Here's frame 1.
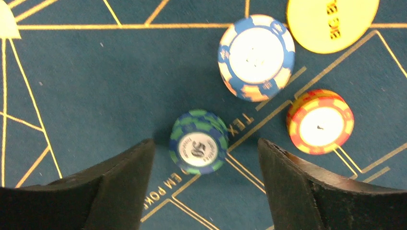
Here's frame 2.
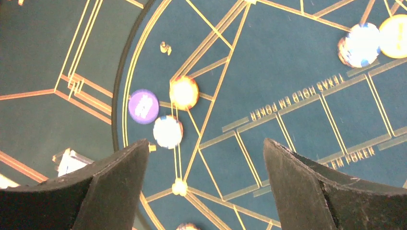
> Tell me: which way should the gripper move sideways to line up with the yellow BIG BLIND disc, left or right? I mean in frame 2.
right
